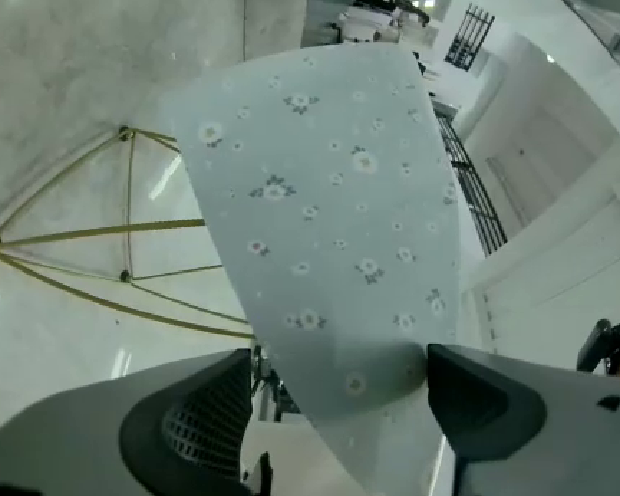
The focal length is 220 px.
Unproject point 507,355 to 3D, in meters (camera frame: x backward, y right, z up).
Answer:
(-1.716, 2.194, -1.264)

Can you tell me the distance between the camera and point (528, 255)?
1.602m

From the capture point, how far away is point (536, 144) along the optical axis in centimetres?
387.8

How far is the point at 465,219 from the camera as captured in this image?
306.8 centimetres

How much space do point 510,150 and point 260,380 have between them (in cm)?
897.3

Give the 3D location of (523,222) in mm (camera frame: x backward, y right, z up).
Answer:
(-4393, 5974, 739)

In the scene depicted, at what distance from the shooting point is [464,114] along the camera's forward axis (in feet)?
19.719

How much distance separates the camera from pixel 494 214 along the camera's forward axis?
3.406 metres

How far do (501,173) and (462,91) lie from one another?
320.2 centimetres

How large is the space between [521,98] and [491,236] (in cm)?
521.4

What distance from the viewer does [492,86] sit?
4.515 meters

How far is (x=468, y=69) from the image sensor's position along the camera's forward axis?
15.297 feet

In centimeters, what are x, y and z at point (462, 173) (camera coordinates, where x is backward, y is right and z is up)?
(-417.8, 354.0, 178.5)

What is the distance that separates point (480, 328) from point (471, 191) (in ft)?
10.369

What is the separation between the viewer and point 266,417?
4.371 metres

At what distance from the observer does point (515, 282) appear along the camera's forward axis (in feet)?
5.993
